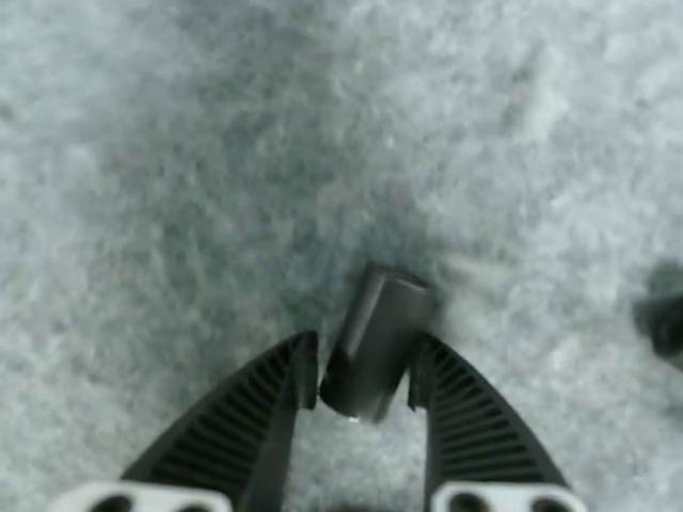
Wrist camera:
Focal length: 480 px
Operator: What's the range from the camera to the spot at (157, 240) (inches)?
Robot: 5
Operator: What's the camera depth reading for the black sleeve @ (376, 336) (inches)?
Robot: 4
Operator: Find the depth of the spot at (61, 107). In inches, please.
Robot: 5
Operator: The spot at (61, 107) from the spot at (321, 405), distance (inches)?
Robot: 4
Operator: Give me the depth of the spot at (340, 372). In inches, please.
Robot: 4
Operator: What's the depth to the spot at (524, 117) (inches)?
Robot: 4
